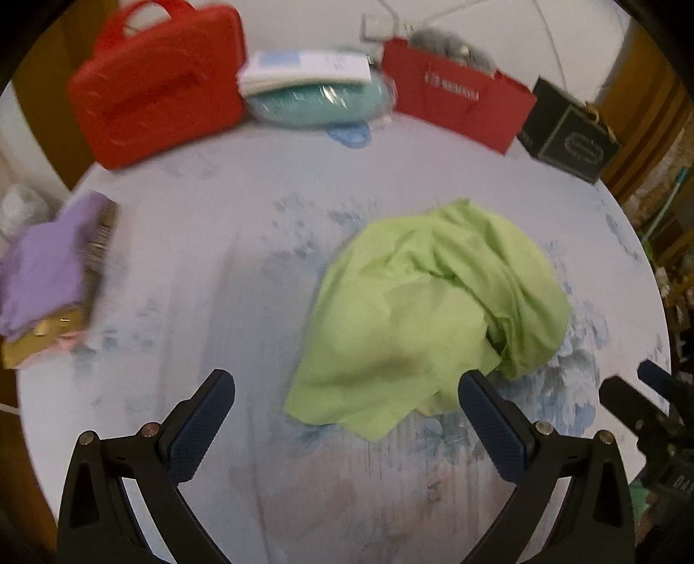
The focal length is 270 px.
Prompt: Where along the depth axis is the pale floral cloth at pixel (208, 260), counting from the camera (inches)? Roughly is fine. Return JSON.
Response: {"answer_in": 10}

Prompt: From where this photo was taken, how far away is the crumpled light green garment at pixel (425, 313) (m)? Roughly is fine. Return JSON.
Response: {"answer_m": 0.19}

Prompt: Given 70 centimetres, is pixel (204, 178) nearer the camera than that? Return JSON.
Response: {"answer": true}

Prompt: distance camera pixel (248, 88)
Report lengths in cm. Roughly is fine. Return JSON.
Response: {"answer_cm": 27}

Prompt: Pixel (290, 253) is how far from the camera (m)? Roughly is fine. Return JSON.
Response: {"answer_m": 0.27}

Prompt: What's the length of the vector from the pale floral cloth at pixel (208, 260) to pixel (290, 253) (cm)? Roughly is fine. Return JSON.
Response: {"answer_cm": 9}

